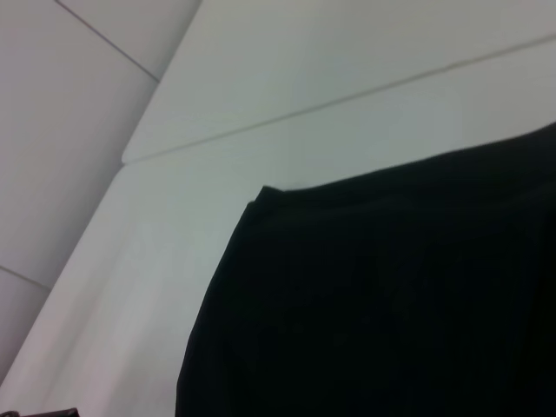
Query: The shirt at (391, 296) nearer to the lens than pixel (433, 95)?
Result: yep
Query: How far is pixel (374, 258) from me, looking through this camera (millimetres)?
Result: approximately 336mm
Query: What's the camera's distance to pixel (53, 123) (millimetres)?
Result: approximately 845mm
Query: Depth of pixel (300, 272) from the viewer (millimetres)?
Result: approximately 372mm
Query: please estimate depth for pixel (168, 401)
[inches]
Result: approximately 16.9in
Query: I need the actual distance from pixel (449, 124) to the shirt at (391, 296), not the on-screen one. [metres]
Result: approximately 0.137m
